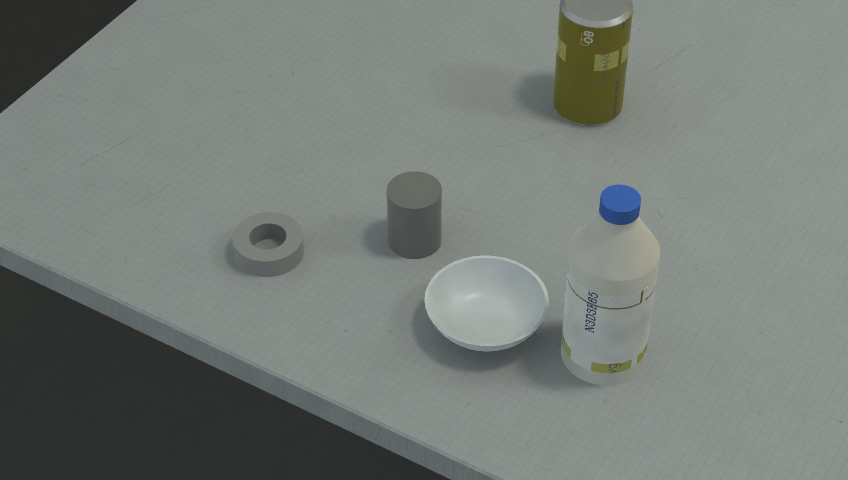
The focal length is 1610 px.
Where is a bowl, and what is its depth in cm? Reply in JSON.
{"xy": [486, 302], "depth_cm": 134.1}
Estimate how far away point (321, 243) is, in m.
1.40
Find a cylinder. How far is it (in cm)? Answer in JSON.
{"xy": [414, 215], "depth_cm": 134.7}
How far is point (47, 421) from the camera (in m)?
2.37
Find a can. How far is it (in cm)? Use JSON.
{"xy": [591, 59], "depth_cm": 144.8}
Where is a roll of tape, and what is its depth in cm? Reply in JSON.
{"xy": [268, 257], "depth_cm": 135.9}
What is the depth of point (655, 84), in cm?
155.1
